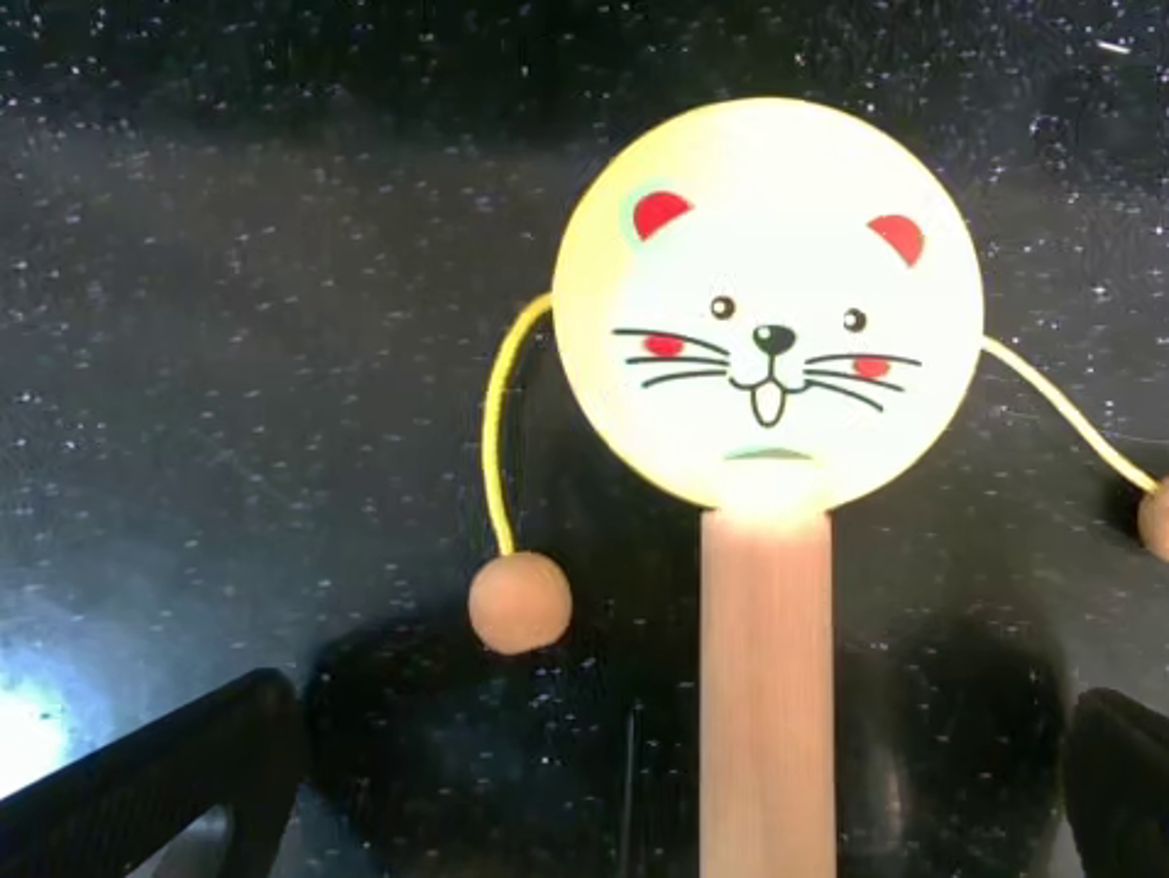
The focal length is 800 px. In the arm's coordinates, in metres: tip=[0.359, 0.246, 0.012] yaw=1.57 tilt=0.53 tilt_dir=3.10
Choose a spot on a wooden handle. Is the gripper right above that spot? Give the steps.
Wooden handle: pixel (766, 686)
Spot straight below the gripper: (685, 693)
Error right in the picture ~ 0.008 m
Error up in the picture ~ 0.005 m
Picture right, in the arm's axes = (cos(yaw), sin(yaw)) = (cos(1.57), sin(1.57)) = (0.001, 1.000)
Picture up, in the arm's axes = (-sin(yaw), cos(yaw)) = (-1.000, 0.001)
Move = error right * picture right + error up * picture up = 0.008 * (0.001, 1.000) + 0.005 * (-1.000, 0.001) = (-0.005, 0.008) m
Goal = tip + move = (0.359, 0.246) + (-0.005, 0.008) = (0.354, 0.254) m
Length of the move = sqrt((-0.005)**2 + 0.008**2) = 0.009 m
Lined up (within 0.02 m)? 0.009 < 0.02, so yes
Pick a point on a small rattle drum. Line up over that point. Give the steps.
Small rattle drum: pixel (766, 309)
Spot straight below the gripper: (685, 693)
Error right in the picture ~ 0.007 m
Error up in the picture ~ 0.046 m
Picture right, in the arm's axes = (cos(yaw), sin(yaw)) = (cos(1.57), sin(1.57)) = (0.001, 1.000)
Picture up, in the arm's axes = (-sin(yaw), cos(yaw)) = (-1.000, 0.001)
Move = error right * picture right + error up * picture up = 0.007 * (0.001, 1.000) + 0.046 * (-1.000, 0.001) = (-0.046, 0.007) m
Goal = tip + move = (0.359, 0.246) + (-0.046, 0.007) = (0.313, 0.253) m
Length of the move = sqrt((-0.046)**2 + 0.007**2) = 0.047 m
Lined up before moving (within 0.02 m)? 0.047 >= 0.02, so no
